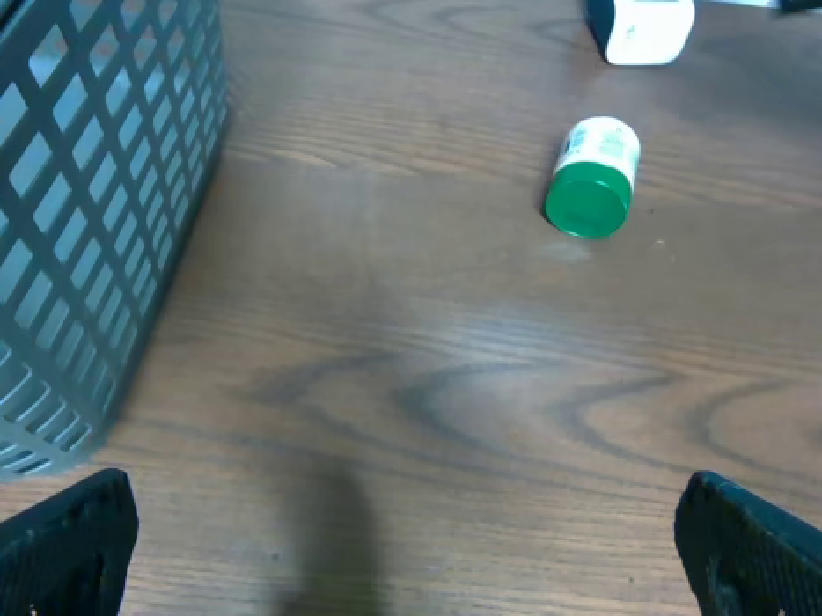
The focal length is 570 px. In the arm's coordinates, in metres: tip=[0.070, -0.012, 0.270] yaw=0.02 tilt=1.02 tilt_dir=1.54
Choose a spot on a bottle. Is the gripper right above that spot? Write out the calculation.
Bottle: at (595, 169)
Where the gripper would land: (358, 614)
Gap right in the picture: about 0.171 m
Gap up in the picture: about 0.306 m
Picture right, in the arm's axes = (cos(yaw), sin(yaw)) = (cos(0.02), sin(0.02)) = (1.000, 0.020)
Picture up, in the arm's axes = (-sin(yaw), cos(yaw)) = (-0.020, 1.000)
Move = gap right * picture right + gap up * picture up = 0.171 * (1.000, 0.020) + 0.306 * (-0.020, 1.000) = (0.165, 0.309) m
New position = tip + move = (0.070, -0.012) + (0.165, 0.309) = (0.235, 0.297) m
Distance to move = sqrt(0.165^2 + 0.309^2) = 0.350 m
Lined up (within 0.02 m)? 0.350 >= 0.02, so no
